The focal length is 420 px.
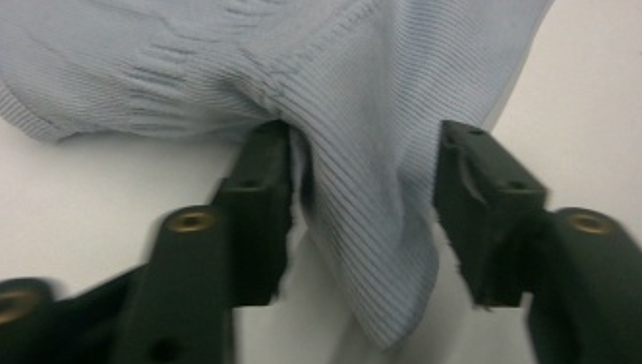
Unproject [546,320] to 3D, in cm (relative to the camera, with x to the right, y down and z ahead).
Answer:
(3.8, 2.3, 6.9)

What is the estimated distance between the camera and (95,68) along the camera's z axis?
11.3cm

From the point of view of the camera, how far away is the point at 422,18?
0.411ft

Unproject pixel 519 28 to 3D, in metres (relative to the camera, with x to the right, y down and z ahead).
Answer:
(0.062, -0.048, 0.127)

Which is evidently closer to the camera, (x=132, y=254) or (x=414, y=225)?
(x=414, y=225)

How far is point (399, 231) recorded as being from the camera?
0.10 m

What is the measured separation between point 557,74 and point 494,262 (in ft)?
0.28

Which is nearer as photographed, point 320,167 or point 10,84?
point 320,167

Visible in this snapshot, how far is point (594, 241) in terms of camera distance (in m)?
0.07

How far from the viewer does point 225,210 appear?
0.08m

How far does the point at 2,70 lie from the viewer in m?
0.12

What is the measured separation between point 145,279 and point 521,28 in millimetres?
126

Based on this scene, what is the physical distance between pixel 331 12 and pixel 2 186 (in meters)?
0.11

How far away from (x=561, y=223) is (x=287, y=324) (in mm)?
71

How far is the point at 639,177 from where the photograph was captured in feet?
0.38

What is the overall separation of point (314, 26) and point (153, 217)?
7.1cm

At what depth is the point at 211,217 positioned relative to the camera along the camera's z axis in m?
0.07

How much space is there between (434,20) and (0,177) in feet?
0.47

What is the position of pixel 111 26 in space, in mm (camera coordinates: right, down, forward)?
(-61, -45, 123)

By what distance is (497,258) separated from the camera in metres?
0.07
